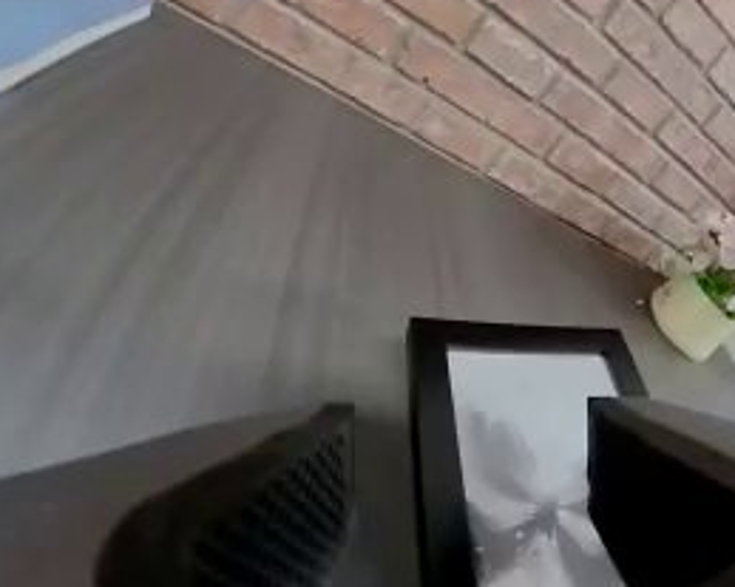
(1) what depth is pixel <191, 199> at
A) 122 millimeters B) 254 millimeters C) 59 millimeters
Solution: B)
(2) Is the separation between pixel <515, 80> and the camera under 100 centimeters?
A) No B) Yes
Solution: B)
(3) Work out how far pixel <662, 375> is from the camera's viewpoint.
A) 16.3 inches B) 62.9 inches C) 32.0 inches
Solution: A)
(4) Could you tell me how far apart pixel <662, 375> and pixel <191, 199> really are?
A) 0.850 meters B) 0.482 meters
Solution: B)
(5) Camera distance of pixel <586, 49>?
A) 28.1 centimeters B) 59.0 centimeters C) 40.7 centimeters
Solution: C)
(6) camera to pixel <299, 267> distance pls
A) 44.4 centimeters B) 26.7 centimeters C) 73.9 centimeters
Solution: B)
